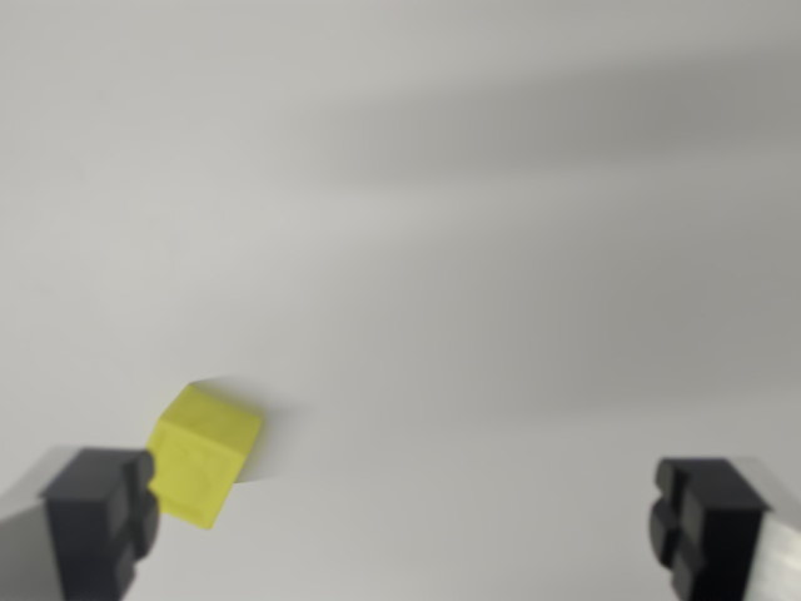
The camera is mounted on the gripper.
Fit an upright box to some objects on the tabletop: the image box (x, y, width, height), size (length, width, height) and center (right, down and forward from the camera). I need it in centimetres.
1. yellow cube: [148, 384, 115, 144], [5.5, 5.4, 5.6], [-12.4, 9.2, 39.5] cm

